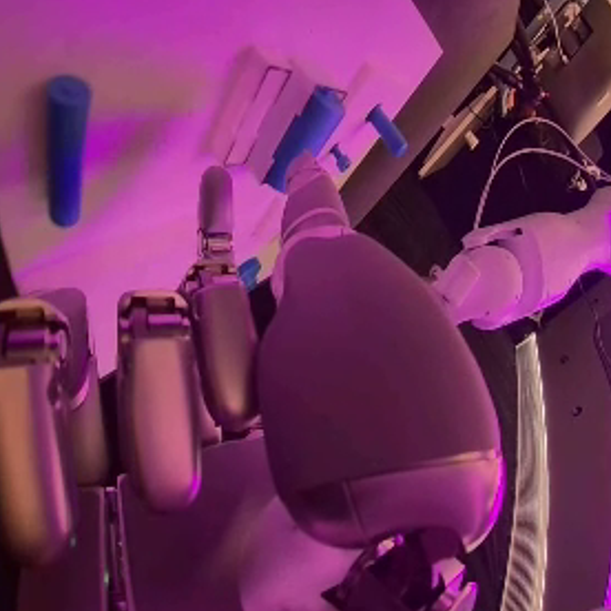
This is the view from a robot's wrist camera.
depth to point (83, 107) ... 6 centimetres
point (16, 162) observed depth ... 7 centimetres
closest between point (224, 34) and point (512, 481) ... Point (224, 34)
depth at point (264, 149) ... 16 centimetres
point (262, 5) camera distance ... 10 centimetres
